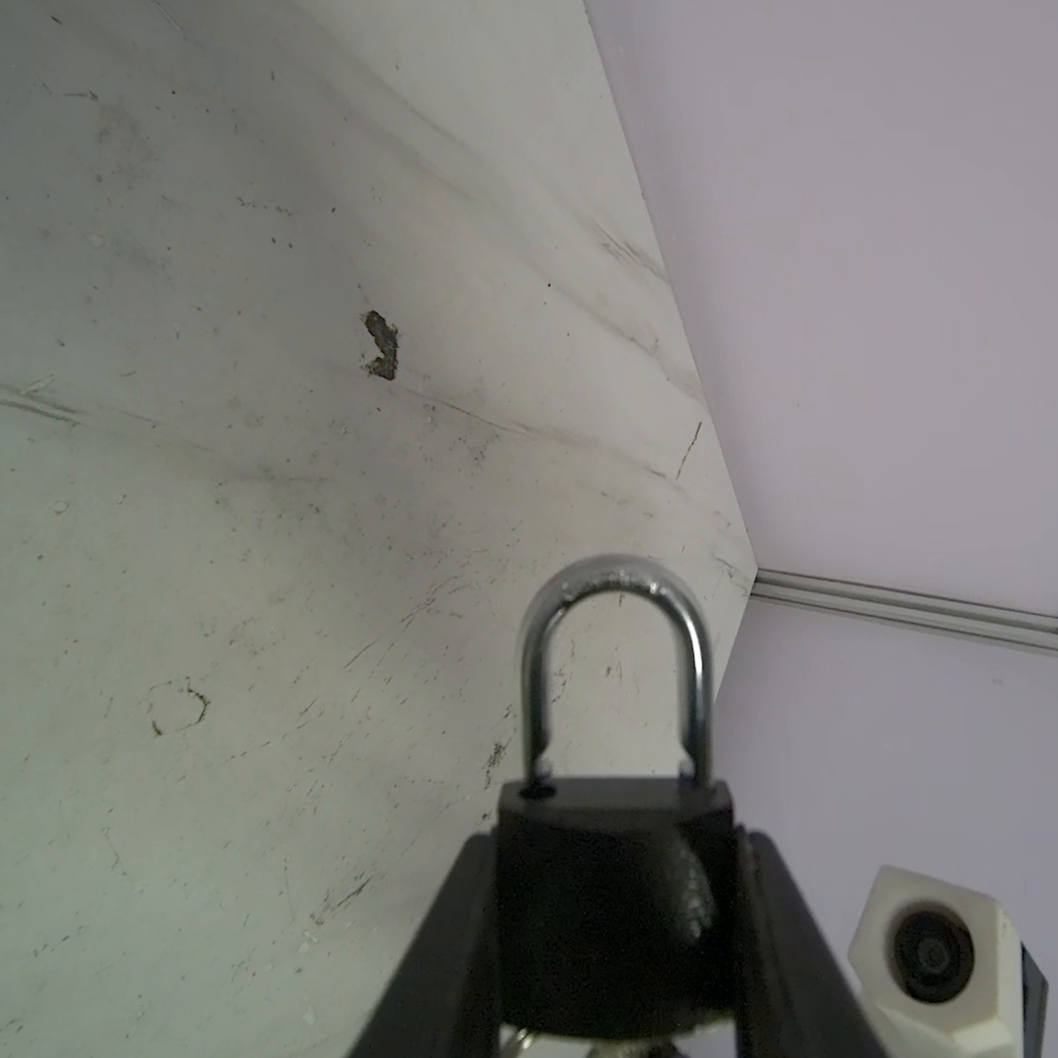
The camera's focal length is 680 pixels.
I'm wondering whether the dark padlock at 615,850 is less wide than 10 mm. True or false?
False.
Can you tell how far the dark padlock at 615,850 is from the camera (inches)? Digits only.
3.3
